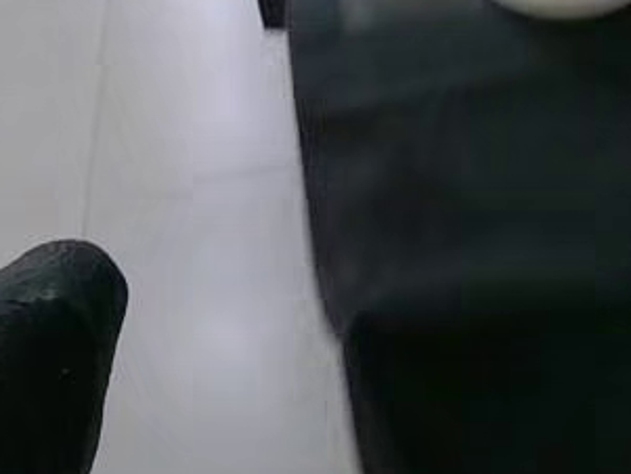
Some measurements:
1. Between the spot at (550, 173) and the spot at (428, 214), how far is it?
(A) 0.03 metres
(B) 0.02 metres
(A) 0.03 metres
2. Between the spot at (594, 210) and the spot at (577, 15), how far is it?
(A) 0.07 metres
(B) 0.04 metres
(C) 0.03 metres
(A) 0.07 metres
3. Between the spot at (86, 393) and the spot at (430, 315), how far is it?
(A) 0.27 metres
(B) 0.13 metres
(B) 0.13 metres
